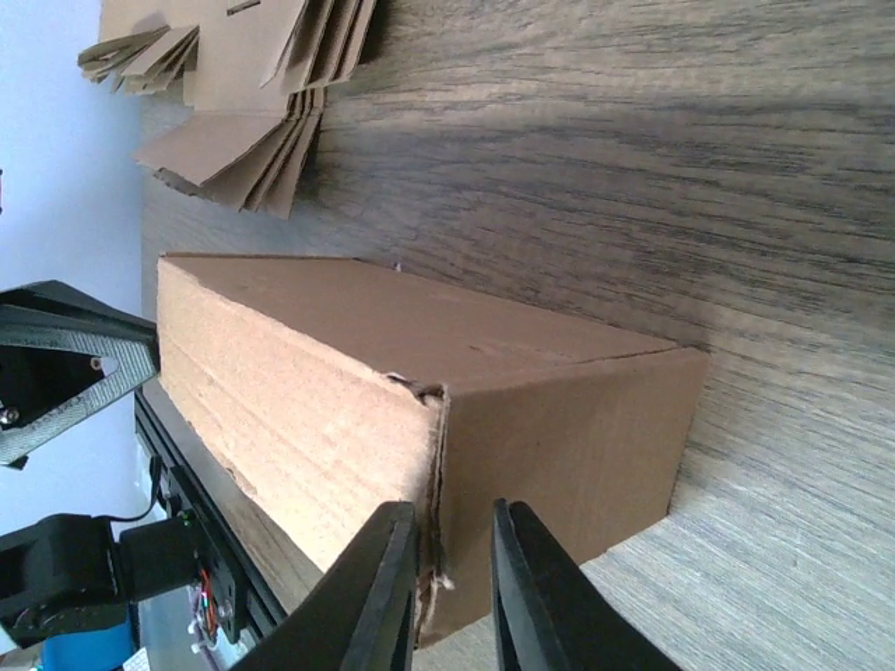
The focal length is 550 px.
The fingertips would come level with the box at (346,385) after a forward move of two centimetres.
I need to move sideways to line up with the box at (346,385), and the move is two centimetres to the left.
